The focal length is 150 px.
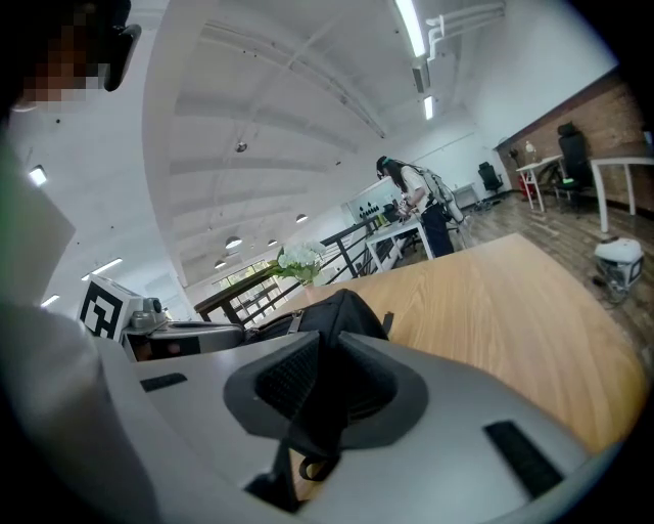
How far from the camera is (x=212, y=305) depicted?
76.0 centimetres

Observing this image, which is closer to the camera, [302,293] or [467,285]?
[467,285]

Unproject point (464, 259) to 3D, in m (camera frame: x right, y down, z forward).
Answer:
(0.430, 0.005, 0.396)

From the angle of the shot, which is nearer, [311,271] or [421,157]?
[311,271]

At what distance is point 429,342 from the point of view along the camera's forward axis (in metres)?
0.226

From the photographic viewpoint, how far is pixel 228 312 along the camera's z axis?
832 mm

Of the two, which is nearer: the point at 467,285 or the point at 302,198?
the point at 467,285

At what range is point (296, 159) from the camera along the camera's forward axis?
407.9 cm

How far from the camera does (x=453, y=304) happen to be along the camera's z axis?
273 millimetres

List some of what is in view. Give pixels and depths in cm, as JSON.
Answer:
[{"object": "bag", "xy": [342, 306], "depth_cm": 13.1}]

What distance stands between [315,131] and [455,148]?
161.06 inches

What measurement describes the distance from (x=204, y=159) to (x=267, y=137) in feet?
4.620

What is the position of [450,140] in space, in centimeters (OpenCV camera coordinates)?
(360.7, -348.2, 318.7)

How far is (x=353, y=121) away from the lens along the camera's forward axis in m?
3.281

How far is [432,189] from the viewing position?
140.1 cm

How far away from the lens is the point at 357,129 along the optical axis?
370.4 cm

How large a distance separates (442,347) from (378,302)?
25.3 centimetres

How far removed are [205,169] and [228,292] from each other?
3454mm
